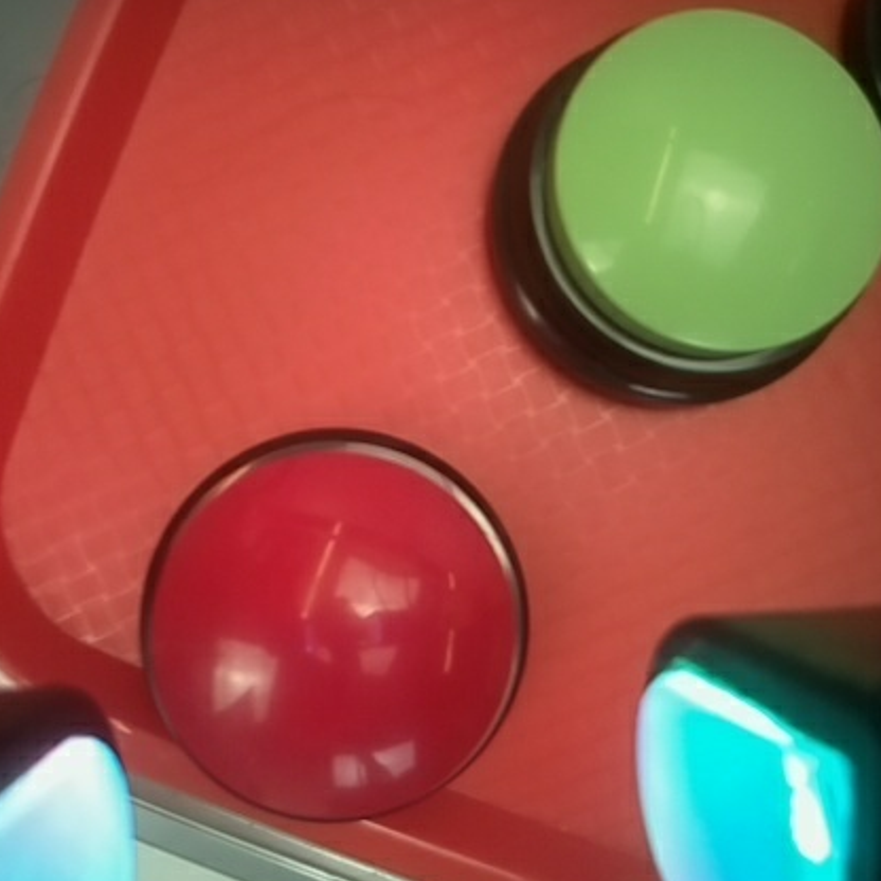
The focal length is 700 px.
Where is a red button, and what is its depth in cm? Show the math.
Pixel: (333, 625)
Edges: (334, 430), (334, 820)
Apparent size = 820 − 430 = 390 px
Real size ≈ 7.6 cm
Distance = focal length × real size ÷ apparent size = 700 × 7.6 ÷ 390 = 13.6 cm
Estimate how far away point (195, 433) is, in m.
0.167
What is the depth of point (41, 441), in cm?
16.8
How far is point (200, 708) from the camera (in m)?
0.131
